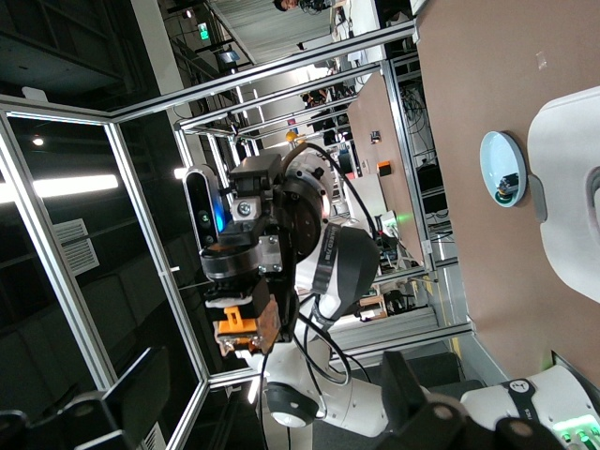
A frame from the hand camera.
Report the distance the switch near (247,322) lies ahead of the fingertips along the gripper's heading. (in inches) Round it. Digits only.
4
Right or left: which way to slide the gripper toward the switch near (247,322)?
left
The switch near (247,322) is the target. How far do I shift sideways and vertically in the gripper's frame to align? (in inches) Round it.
1 to the left, 1 down
